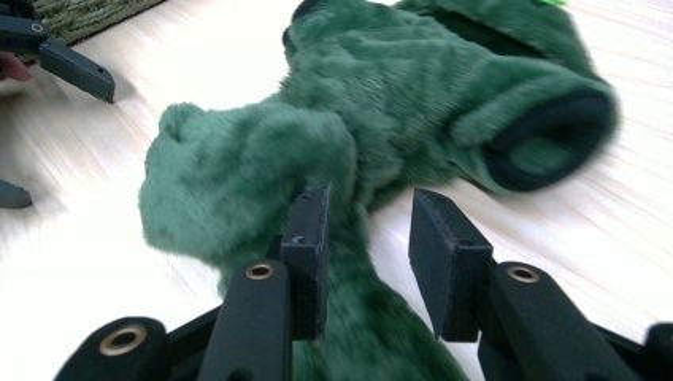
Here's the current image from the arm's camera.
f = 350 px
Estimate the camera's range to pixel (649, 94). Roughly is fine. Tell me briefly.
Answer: Approximately 19 cm.
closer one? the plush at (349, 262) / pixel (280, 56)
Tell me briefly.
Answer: The plush at (349, 262).
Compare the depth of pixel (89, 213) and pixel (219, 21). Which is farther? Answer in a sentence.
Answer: My answer is pixel (219, 21).
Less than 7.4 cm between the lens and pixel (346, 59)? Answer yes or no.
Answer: No.
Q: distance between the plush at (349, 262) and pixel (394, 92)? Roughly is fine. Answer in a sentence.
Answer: It comes to 7 cm.
